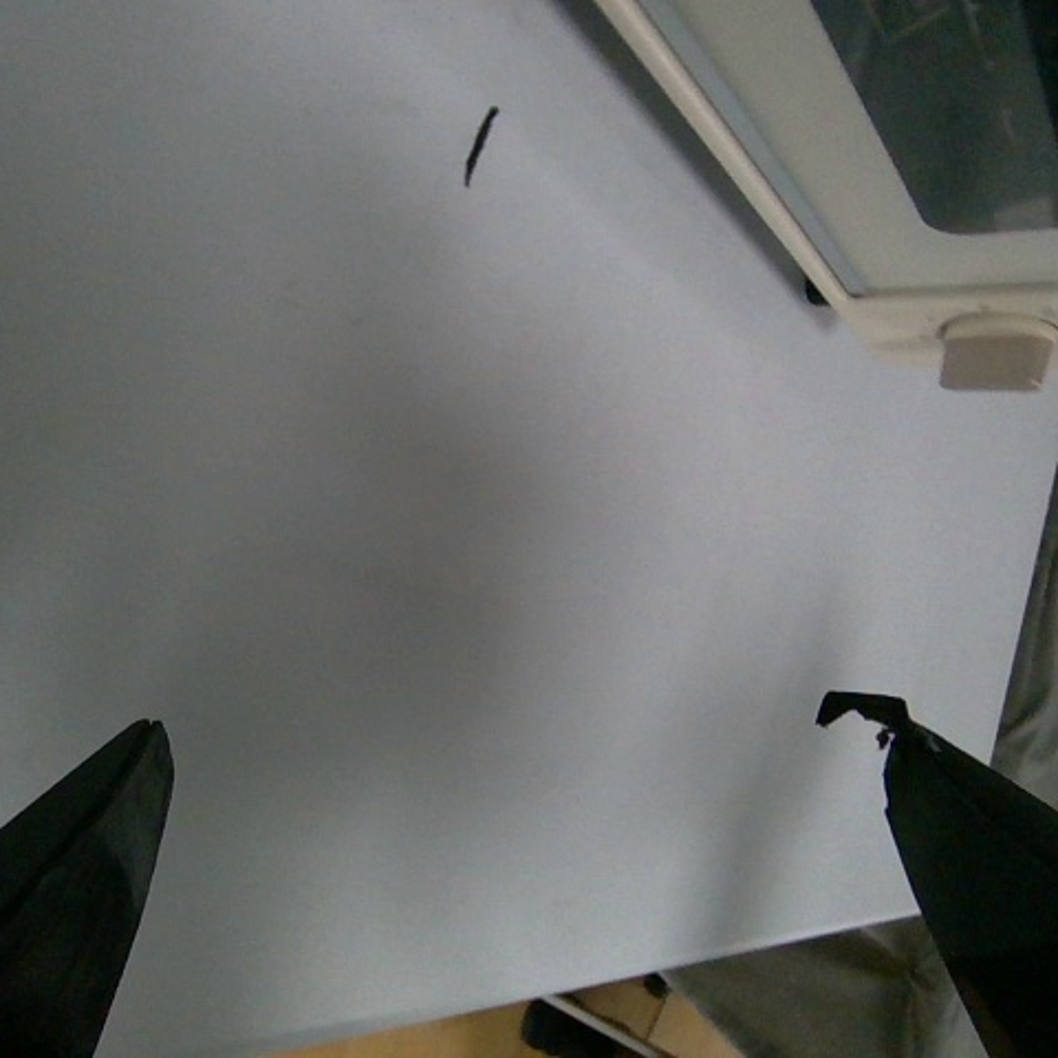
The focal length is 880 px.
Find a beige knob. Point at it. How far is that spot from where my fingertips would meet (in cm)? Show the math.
Where the fingertips would meet: at (508, 727), depth ≈ 10.2 cm
Beige knob: at (999, 349), depth ≈ 27.6 cm
Ahead = object depth − fingertip depth = 27.6 − 10.2 = 17.4 cm
Right of the fingertips ≈ 17.1 cm
Down from the fingertips ≈ -8.2 cm
Distance = √(ahead² + right² + down²) = √(17.4² + 17.1² + (-8.2)²) = 25.7 cm
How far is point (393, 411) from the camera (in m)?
0.202
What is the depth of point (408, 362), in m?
0.203
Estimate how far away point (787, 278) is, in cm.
32.9
